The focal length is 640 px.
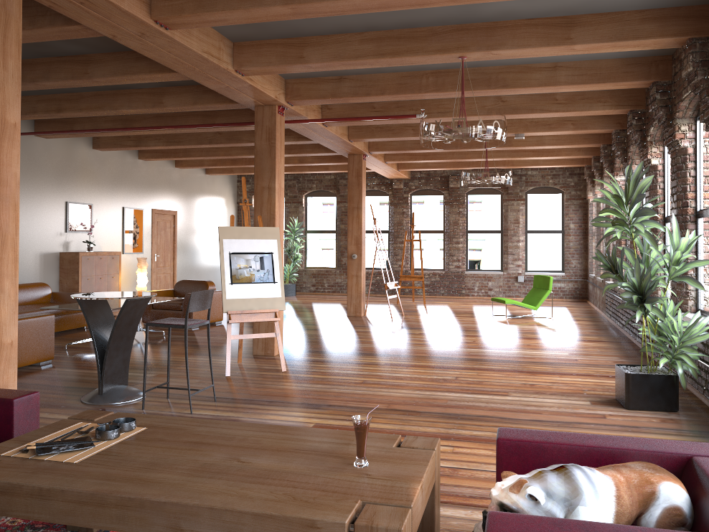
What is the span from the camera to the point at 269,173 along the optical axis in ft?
25.5

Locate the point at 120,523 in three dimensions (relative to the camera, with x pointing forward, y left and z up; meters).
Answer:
(2.13, 0.77, -0.84)

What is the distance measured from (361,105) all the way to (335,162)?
471 cm

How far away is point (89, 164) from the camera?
38.4 feet

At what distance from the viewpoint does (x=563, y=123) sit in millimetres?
9662

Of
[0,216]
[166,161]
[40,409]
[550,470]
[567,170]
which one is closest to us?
[550,470]

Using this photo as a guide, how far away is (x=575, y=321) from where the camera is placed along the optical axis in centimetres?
1155

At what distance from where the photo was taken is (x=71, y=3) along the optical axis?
4456 mm

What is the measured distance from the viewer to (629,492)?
2172 mm

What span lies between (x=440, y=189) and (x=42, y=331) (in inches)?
441

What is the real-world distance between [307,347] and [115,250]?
591 cm

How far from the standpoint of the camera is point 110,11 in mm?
4592

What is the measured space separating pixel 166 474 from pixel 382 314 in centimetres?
1035

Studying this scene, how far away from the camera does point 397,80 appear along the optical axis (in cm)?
734

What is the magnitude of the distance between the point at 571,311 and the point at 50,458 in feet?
39.6

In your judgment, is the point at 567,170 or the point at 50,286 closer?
the point at 50,286

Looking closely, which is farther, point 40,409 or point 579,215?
point 579,215

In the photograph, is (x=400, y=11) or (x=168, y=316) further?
(x=168, y=316)

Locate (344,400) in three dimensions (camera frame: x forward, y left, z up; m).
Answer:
(5.67, 0.09, -1.18)

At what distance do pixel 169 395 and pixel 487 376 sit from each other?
3.19 meters

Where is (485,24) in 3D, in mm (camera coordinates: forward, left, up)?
(5641, -1184, 2185)

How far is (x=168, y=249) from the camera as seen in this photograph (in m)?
14.5

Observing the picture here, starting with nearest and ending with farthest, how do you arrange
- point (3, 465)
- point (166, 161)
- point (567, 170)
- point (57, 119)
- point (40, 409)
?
1. point (3, 465)
2. point (40, 409)
3. point (57, 119)
4. point (166, 161)
5. point (567, 170)
